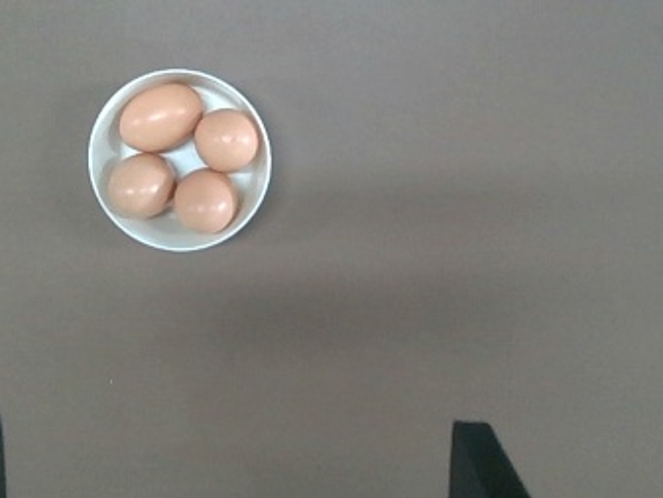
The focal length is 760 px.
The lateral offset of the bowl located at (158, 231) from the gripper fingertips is 7 centimetres left.
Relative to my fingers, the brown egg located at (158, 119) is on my left.
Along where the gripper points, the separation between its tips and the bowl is 35 centimetres.
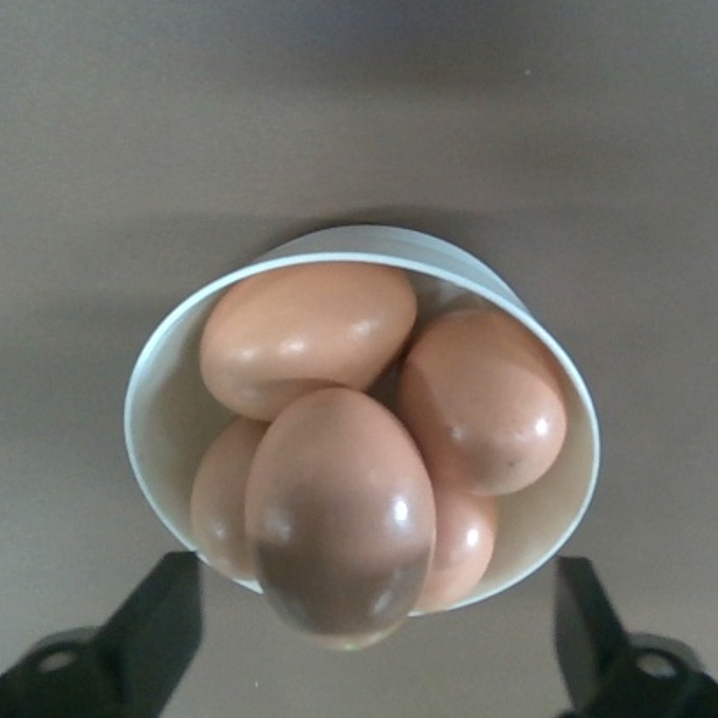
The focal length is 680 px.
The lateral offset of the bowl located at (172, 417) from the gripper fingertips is 6 centimetres left.
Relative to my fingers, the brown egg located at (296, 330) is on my left.
